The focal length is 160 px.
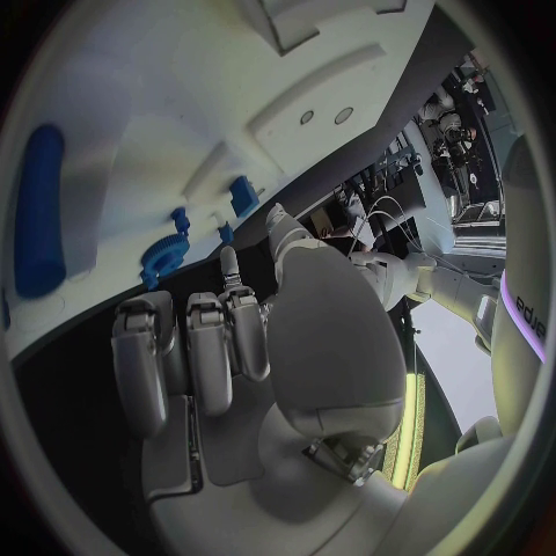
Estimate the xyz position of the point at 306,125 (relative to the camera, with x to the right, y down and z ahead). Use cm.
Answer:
(2.7, -10.1, 10.5)

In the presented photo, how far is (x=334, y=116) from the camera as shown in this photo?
4.19 inches

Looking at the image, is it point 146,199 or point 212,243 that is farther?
point 212,243

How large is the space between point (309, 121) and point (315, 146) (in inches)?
2.13

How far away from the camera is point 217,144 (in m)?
0.086

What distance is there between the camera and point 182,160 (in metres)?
0.078

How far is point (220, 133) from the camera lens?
0.260ft

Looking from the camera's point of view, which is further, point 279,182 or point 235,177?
point 279,182

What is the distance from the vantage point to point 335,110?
0.322 ft

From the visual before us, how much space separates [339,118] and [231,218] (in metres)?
0.176

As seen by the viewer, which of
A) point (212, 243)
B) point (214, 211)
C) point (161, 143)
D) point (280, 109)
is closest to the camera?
point (161, 143)

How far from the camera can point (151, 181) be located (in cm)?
7.2

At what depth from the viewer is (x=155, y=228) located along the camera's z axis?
11.8 centimetres

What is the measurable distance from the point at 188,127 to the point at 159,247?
0.114m

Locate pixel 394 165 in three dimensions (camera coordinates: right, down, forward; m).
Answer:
(1.037, -0.779, 0.972)

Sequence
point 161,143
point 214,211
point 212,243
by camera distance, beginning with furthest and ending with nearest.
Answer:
point 212,243 → point 214,211 → point 161,143

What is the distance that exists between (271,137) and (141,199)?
99 mm

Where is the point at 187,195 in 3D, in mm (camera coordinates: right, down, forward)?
(-69, -53, 107)

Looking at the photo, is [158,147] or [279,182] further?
[279,182]

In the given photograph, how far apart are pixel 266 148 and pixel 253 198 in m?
0.036

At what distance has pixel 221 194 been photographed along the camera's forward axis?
13.4cm

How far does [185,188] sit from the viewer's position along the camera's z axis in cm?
10.4

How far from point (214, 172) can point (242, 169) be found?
29 mm
